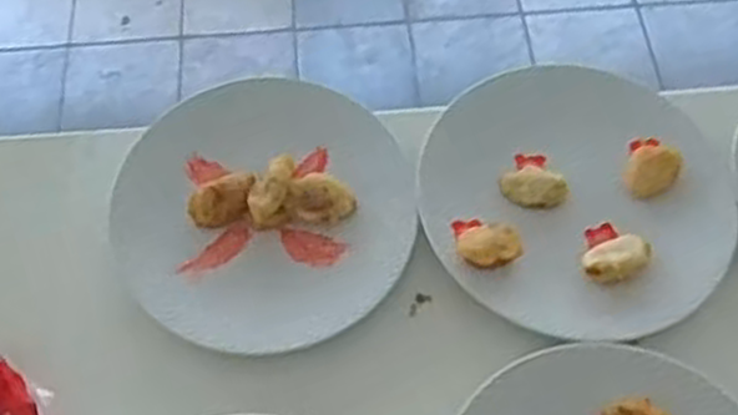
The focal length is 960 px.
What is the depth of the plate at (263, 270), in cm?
63.8
